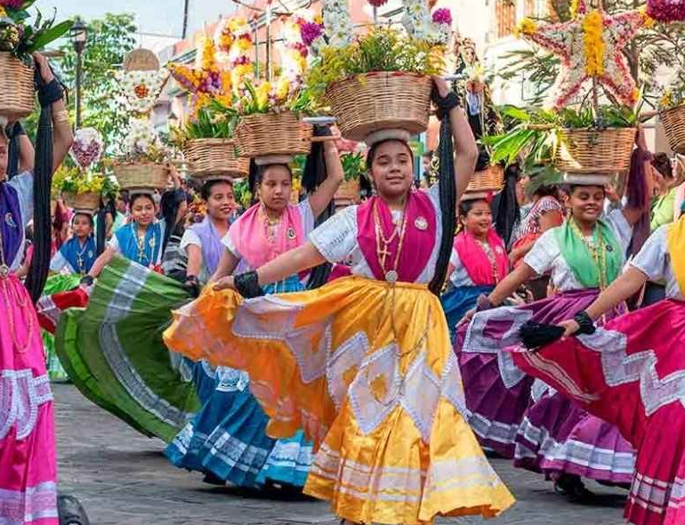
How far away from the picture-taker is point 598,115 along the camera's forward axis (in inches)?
396

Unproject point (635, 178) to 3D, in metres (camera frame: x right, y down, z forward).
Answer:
(1.59, -0.46, 10.33)

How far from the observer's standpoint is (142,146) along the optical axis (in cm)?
1541

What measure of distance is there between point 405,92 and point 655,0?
147 cm

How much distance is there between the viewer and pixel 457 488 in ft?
26.3

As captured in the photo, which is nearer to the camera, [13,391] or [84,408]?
[13,391]

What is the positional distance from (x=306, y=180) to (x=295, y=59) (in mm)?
694

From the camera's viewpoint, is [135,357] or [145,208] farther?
[145,208]

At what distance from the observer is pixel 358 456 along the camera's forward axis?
8.27 meters

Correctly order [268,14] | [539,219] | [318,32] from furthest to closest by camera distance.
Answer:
[268,14] > [539,219] > [318,32]

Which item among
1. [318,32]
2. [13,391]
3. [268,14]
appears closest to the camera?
[13,391]

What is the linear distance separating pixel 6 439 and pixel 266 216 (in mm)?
2746

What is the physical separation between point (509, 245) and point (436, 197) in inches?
203

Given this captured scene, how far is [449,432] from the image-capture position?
324 inches

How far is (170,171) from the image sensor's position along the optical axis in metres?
15.4

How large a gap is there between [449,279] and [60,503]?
18.1 ft

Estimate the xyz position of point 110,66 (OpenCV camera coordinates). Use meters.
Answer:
(-5.99, -5.07, 49.15)

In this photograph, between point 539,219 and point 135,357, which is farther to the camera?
point 539,219

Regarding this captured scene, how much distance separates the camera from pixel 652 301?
38.4 feet

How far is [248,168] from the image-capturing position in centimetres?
1109

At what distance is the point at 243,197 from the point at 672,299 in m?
8.19

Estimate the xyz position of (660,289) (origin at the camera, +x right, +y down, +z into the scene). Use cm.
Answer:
(195, 17, 1168)

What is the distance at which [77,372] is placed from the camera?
11.6m
